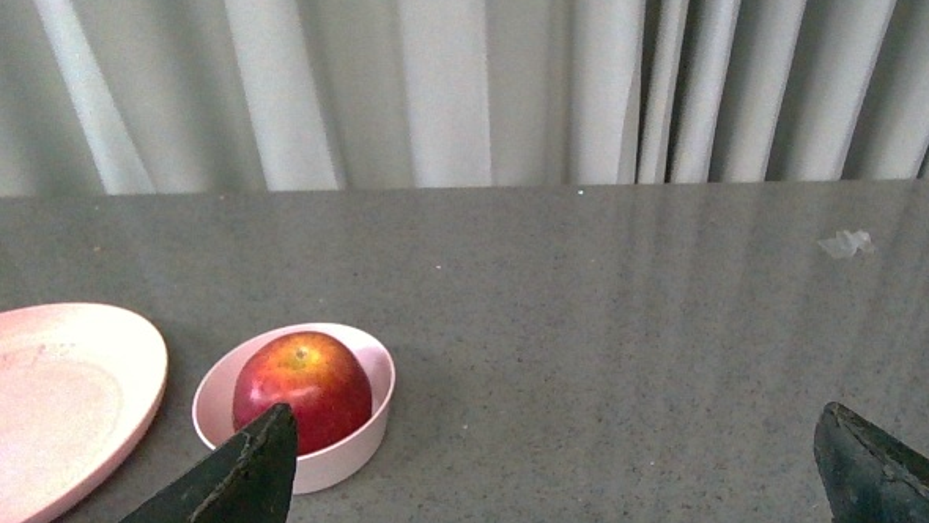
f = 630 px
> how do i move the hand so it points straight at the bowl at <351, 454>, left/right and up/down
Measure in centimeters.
9.8 centimetres left, 20.1 centimetres down
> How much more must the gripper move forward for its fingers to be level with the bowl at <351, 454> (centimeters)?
18.9 centimetres
